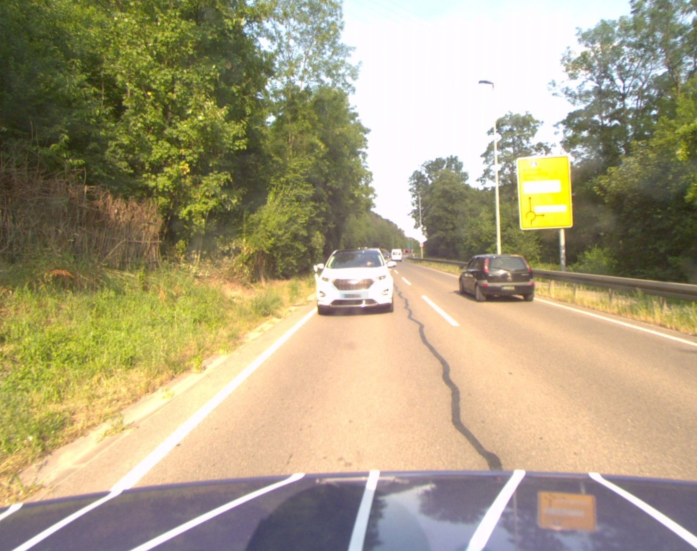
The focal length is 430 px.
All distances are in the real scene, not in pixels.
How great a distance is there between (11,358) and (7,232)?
2950 mm

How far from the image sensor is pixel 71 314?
7172 mm

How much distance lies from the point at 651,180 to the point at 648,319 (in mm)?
8685

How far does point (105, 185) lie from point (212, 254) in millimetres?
6741

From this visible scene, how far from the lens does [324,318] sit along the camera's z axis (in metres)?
10.8

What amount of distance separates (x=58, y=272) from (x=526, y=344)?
8.22m

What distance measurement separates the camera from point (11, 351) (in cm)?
552

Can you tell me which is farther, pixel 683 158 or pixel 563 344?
pixel 683 158

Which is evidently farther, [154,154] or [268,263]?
[268,263]

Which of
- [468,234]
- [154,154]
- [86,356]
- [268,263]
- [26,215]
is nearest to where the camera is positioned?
[86,356]

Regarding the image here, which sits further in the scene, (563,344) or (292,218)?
(292,218)

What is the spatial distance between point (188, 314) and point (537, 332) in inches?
299

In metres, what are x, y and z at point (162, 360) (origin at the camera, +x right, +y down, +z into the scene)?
(-2.37, 1.08, 5.72)

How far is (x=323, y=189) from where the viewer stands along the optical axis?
29.4 m

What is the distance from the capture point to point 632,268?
16.0 metres

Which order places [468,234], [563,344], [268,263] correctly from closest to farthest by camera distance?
1. [563,344]
2. [268,263]
3. [468,234]

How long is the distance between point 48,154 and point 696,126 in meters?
15.3

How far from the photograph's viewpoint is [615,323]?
9.04 metres

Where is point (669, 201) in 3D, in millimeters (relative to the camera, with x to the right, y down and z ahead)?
(10126, -2315, 12732)

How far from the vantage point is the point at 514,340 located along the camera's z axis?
7.68 m

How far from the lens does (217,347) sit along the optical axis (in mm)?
7825

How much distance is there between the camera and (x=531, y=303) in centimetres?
860

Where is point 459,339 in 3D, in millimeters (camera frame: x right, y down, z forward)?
(2092, 1178, 7925)
